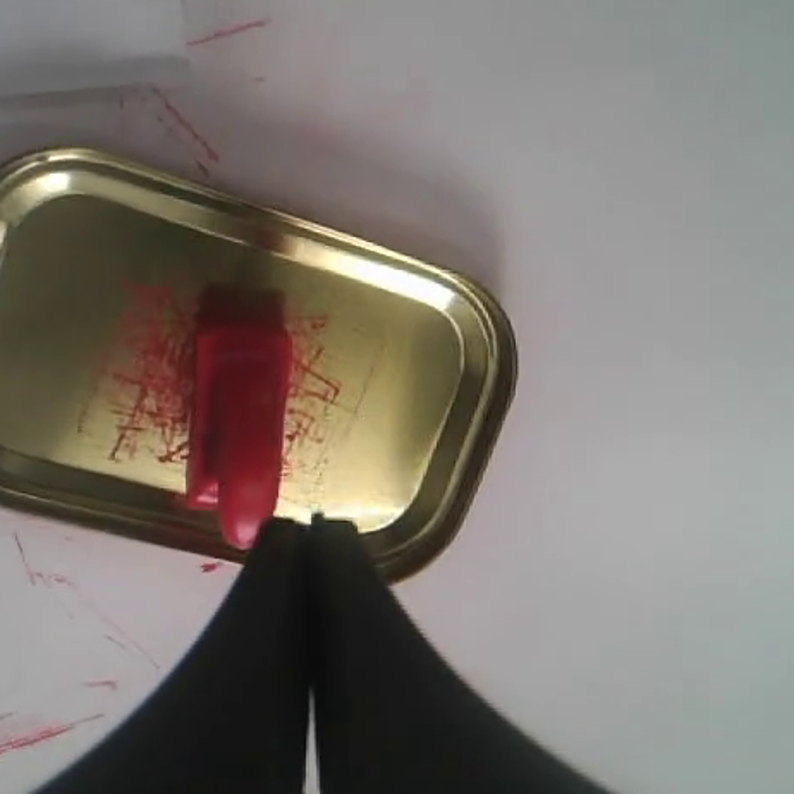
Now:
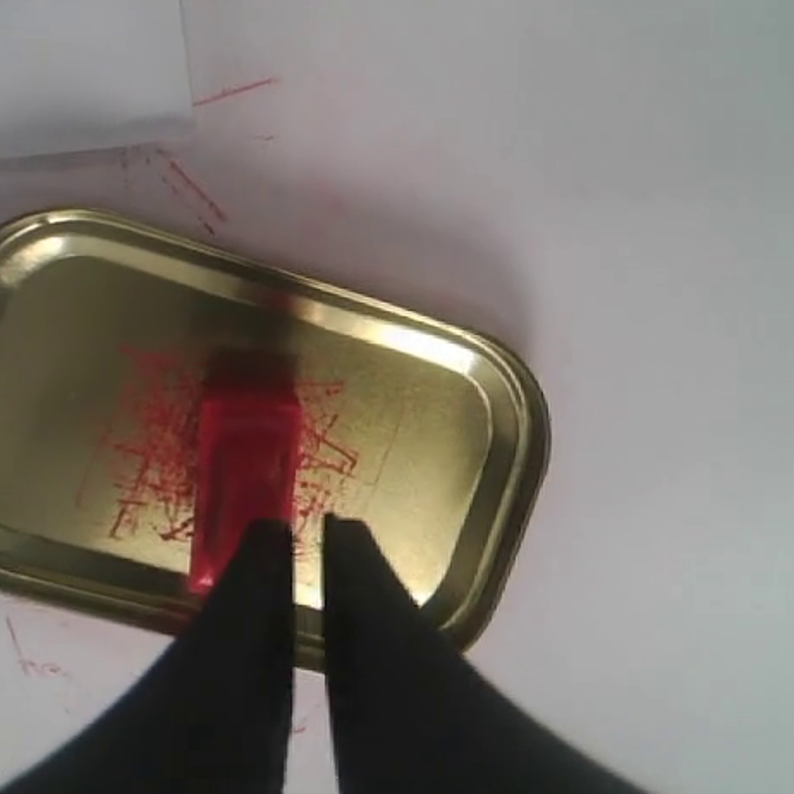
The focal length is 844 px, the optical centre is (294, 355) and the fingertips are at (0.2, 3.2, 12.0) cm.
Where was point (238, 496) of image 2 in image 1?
[233, 425]
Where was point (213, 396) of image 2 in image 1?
[209, 330]
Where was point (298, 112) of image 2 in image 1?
[288, 55]
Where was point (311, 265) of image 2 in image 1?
[301, 205]
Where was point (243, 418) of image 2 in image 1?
[236, 351]
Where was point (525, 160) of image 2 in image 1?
[499, 107]
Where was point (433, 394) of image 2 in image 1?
[411, 328]
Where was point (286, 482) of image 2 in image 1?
[275, 410]
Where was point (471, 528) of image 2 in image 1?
[442, 450]
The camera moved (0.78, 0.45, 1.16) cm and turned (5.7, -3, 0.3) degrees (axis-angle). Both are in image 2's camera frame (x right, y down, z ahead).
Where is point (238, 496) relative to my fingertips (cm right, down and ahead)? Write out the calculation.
In image 1: (233, 425)
Lens distortion: small
Corrected for the turn = (233, 425) rotated by (-5.7, 3, -0.3) degrees = (277, 510)
Disparity in x = 277 - 238 = 39 px
Pixels from centre = 277 - 294 = -17 px
Depth = (focal length * move right - pixels from centre * move ahead) / disparity = (844 * 0.78 - (-17) * 1.16) / 39 = (658.32 - (-19.72)) / 39 = 678.04 / 39 = 17.4 cm
Right of the camera = (x - centre x) * depth / focal length = (238 - 294) * 17.4 / 844 = -1.2 cm
Down from the camera = (y - centre y) * depth / focal length = (496 - 355) * 17.4 / 844 = 2.9 cm
Offset = (right, down, depth) - fingertips = (-1.2, 2.9, 17.4) - (0.2, 3.2, 12.0) = (-1.4, -0.3, 5.4) cm
Would the fingertips close on that exact spot? no
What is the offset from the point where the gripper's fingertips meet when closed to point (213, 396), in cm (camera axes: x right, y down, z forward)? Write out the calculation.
In image 1: (209, 330)
Lens distortion: small
Corrected for the turn = (209, 330) rotated by (-5.7, 3, -0.3) degrees = (253, 414)
Disparity in x = 253 - 213 = 40 px
Pixels from centre = 253 - 294 = -41 px
Depth = (focal length * move right - pixels from centre * move ahead) / disparity = (844 * 0.78 - (-41) * 1.16) / 40 = (658.32 - (-47.56)) / 40 = 705.88 / 40 = 17.6 cm
Right of the camera = (x - centre x) * depth / focal length = (213 - 294) * 17.6 / 844 = -1.7 cm
Down from the camera = (y - centre y) * depth / focal length = (396 - 355) * 17.6 / 844 = 0.9 cm
Offset = (right, down, depth) - fingertips = (-1.7, 0.9, 17.6) - (0.2, 3.2, 12.0) = (-1.9, -2.3, 5.6) cm
Would the fingertips close on that exact spot? no
